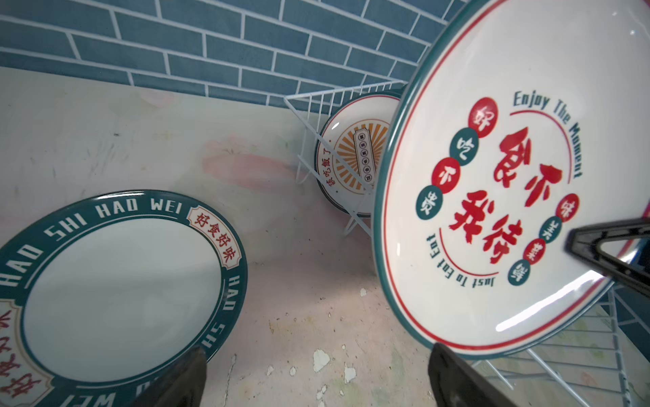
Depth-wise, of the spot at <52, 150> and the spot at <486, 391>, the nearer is the spot at <486, 391>.
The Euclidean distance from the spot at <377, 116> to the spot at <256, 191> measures 0.217 m.
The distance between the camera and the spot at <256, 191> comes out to 0.350 m.
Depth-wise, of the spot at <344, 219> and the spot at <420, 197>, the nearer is the spot at <420, 197>.
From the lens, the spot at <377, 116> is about 0.355 m away.
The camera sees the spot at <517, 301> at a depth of 0.163 m.
